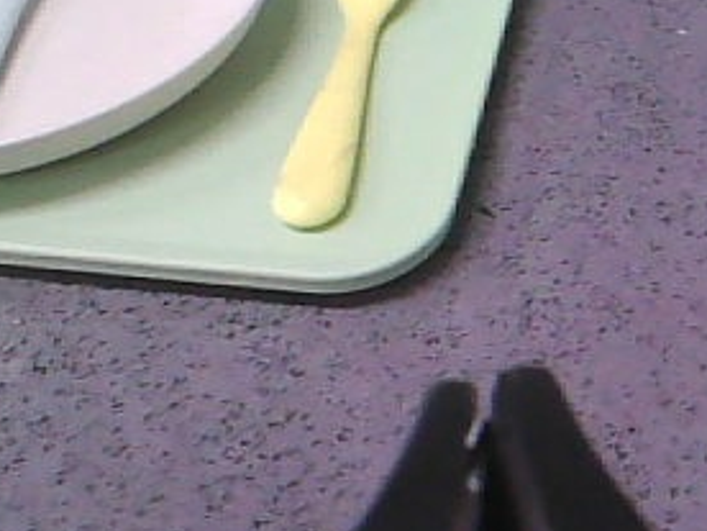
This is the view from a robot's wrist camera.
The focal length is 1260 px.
Prompt: hey which is further back, the surface at [219, 219] or the surface at [528, 519]
Response: the surface at [219, 219]

Prompt: need distance the surface at [528, 386] to the surface at [439, 62]
(in centimetres) A rough figure will do.
Response: about 33 cm

Prompt: What distance is there between the surface at [528, 519] and the surface at [208, 34]? (in centimetres) A rough figure will do.
Response: about 39 cm

Prompt: How far does the surface at [439, 62] lie from the point of view of this shot? (in centimetres) A rough figure will do.
Response: about 43 cm

Prompt: Give me the range from the camera to the surface at [528, 386]. (in centimetres) A rough figure will do.
Response: about 11 cm

Prompt: The surface at [505, 185] is how far from the surface at [362, 106]? (in centimetres) A rough figure will do.
Response: about 6 cm

